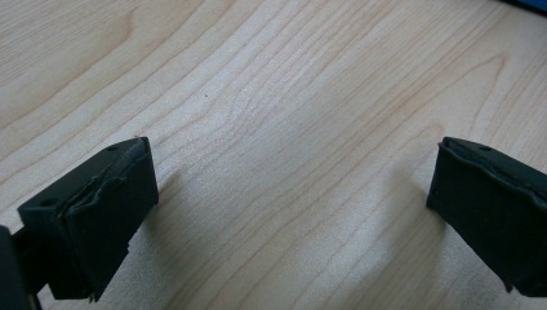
The surface at 71,198 is at a depth of 56 mm.
Of the surface at 505,96 and the surface at 479,173, the shallower in depth is the surface at 479,173.
Comparing the surface at 310,31 and the surface at 168,147, the smaller distance from the camera belongs to the surface at 168,147.
The surface at 236,209 has a depth from the camera of 92 mm.
In this image, the depth of the surface at 133,277 is roughly 84 mm.
The straight-line distance between the surface at 479,173 and the surface at 505,96 is 67 mm.
